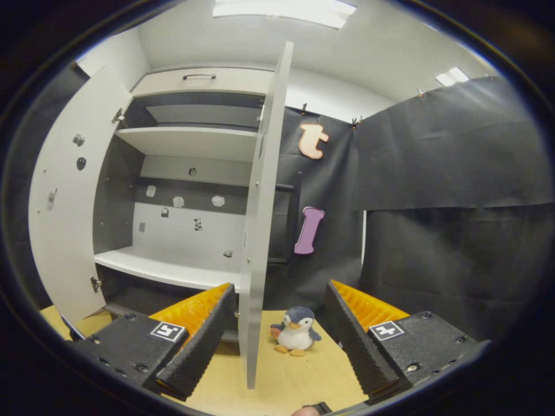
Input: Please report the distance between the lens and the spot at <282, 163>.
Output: 41.5 inches.
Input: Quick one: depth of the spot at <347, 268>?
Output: 44.5 inches.
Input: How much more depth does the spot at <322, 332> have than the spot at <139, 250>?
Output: 5.0 inches.
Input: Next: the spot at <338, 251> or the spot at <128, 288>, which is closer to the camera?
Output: The spot at <128, 288>.
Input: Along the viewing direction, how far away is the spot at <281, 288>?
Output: 42.2 inches.
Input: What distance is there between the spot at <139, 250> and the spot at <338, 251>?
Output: 43.9 inches.
